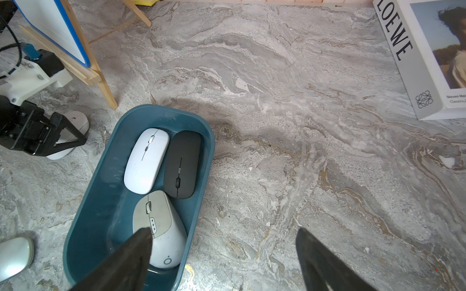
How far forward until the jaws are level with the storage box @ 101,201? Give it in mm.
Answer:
approximately 123 mm
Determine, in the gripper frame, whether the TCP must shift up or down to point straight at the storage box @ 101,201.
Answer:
down
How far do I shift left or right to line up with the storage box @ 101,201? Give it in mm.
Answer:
191 mm to the left
